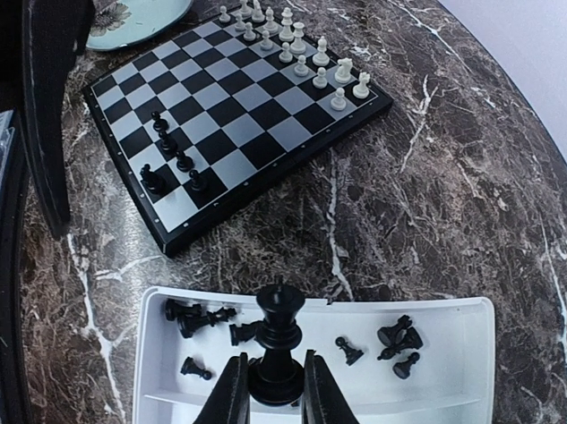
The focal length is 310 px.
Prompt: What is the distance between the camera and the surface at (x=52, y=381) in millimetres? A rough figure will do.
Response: 204

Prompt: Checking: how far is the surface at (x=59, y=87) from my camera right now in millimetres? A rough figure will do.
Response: 64

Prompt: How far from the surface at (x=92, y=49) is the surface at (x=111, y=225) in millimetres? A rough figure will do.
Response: 303

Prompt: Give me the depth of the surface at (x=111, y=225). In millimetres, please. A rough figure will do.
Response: 269

